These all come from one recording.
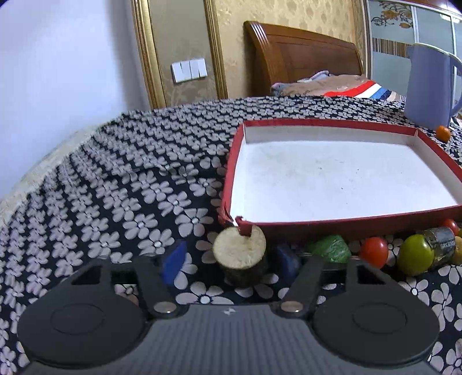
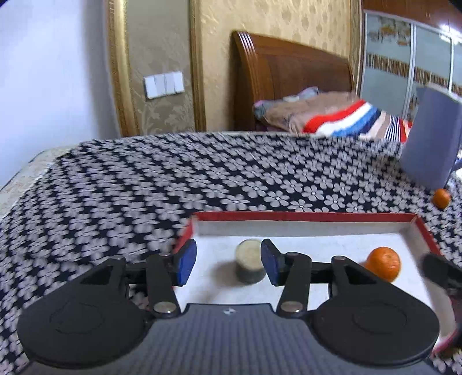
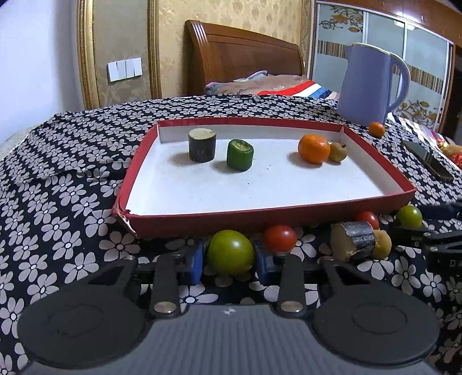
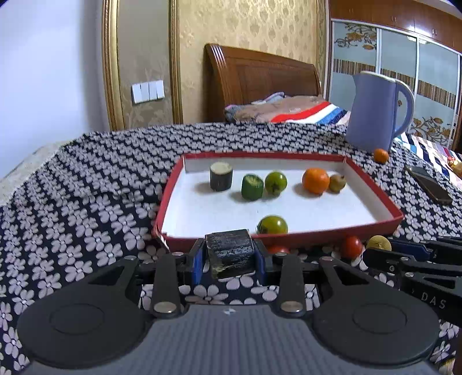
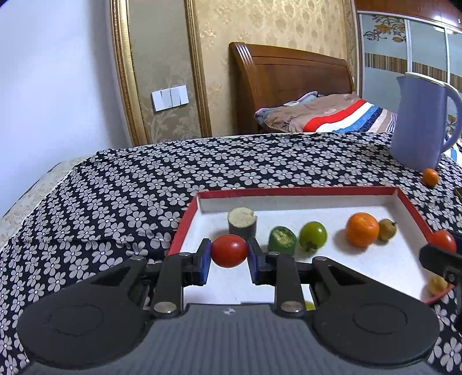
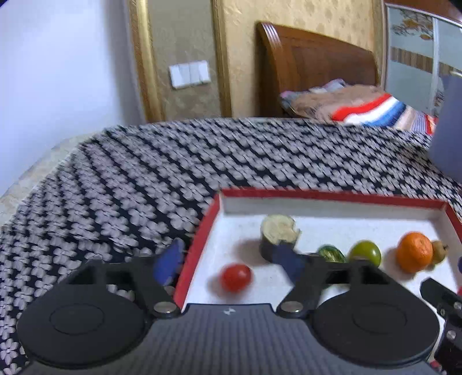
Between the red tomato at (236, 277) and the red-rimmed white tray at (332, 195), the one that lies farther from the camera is the red-rimmed white tray.
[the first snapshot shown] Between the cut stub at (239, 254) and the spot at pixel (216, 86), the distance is 103.9 cm.
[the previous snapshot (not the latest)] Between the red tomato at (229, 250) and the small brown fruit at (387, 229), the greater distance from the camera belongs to the small brown fruit.
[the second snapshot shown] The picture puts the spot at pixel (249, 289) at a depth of 19.8 cm.
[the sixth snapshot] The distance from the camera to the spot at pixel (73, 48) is 51.0 cm.
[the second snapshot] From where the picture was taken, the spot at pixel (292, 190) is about 33.3 cm away.
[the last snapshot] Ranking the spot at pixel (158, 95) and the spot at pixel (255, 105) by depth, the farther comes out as the spot at pixel (255, 105).
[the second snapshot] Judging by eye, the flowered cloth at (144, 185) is 35.2 cm from the camera.
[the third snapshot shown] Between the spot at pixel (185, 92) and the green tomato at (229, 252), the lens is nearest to the green tomato at (229, 252).
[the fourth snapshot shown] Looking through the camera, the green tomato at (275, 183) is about 30.6 cm away.
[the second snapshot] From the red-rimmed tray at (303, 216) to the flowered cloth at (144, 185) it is 26.0 cm.
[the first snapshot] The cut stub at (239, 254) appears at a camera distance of 13.2 cm.
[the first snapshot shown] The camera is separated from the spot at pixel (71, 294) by 5.5 cm.
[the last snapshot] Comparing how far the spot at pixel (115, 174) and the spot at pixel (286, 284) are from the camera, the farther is the spot at pixel (115, 174).
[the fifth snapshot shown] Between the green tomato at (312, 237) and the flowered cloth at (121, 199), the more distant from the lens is the flowered cloth.
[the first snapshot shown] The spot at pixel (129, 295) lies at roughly 13.3 cm from the camera.
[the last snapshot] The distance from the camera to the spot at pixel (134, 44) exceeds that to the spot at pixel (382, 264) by 42.4 cm.
